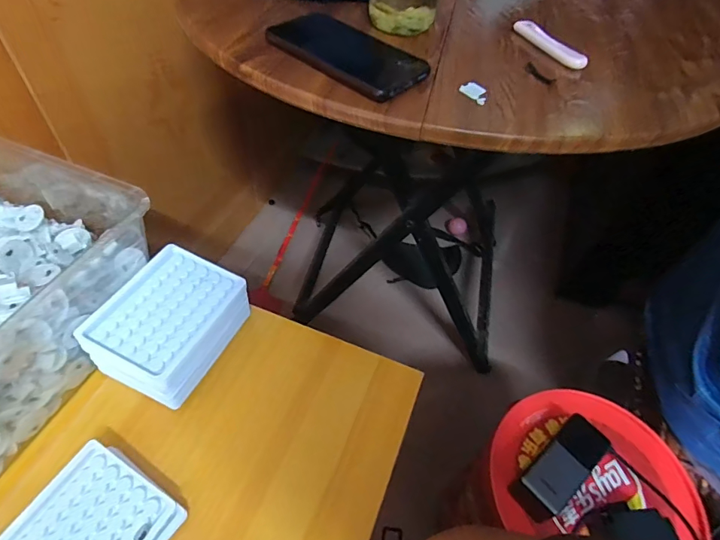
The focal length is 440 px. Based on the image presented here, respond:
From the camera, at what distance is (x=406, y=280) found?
1177 millimetres

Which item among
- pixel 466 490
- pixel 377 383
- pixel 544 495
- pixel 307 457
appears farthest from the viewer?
pixel 466 490

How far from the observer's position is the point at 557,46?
45.6 centimetres

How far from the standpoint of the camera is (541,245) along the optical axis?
1337mm

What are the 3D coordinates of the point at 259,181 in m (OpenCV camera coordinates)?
(-0.291, -0.258, 1.258)

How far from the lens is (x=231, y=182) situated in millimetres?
1124

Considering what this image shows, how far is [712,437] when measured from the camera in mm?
556

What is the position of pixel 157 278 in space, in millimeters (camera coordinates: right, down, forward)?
(-207, 8, 442)

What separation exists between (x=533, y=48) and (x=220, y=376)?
0.481 metres

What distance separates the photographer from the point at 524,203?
1299 millimetres

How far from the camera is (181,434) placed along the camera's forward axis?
1.371 feet

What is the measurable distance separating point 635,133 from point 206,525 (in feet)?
1.653

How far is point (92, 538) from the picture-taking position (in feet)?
1.129

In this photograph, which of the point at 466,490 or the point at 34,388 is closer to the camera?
the point at 34,388

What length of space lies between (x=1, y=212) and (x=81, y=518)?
35.3cm

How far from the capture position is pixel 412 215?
2.319 feet

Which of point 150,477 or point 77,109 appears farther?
point 77,109

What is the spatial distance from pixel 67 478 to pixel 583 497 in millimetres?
574

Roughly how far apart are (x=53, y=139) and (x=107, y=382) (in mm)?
393

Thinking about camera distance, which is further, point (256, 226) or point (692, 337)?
point (256, 226)

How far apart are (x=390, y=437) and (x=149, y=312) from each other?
0.263m

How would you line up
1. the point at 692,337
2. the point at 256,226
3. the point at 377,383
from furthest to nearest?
the point at 256,226 > the point at 692,337 > the point at 377,383

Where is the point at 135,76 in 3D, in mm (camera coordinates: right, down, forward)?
(-378, -326, 725)
